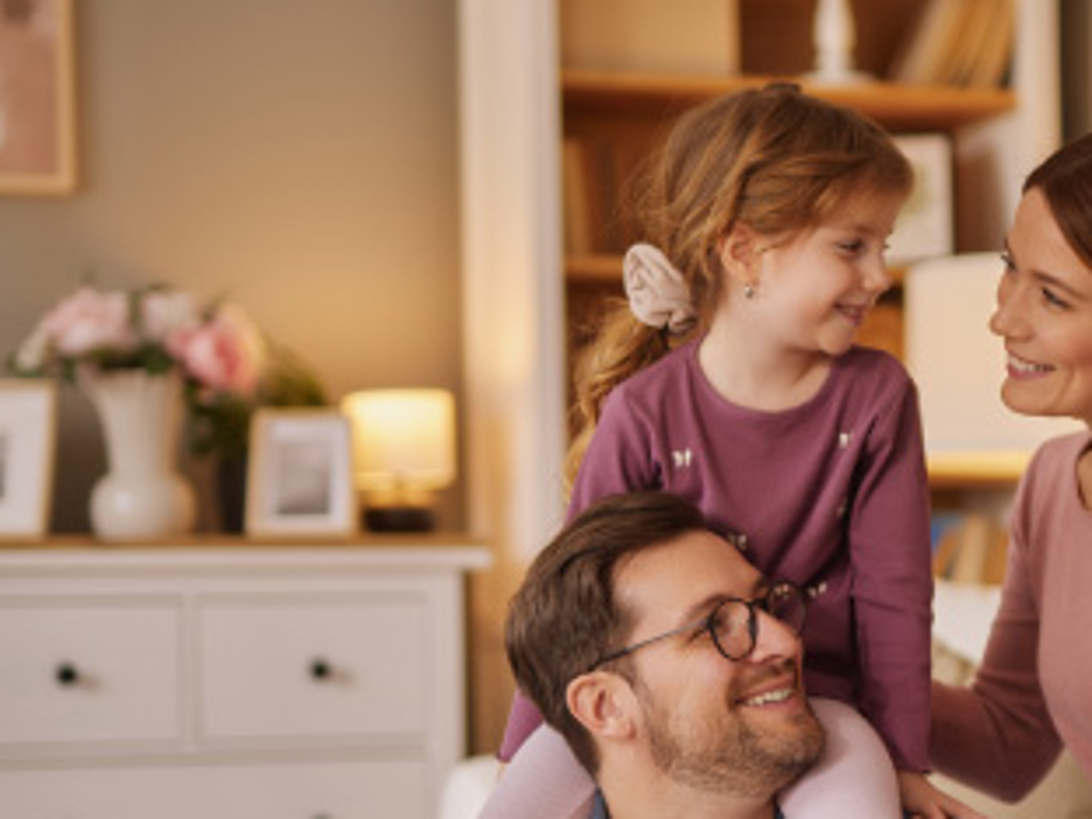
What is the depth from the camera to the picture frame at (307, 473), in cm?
349.2
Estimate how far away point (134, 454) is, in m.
3.355
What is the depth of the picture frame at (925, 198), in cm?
374.2
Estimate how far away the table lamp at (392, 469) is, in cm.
362.1
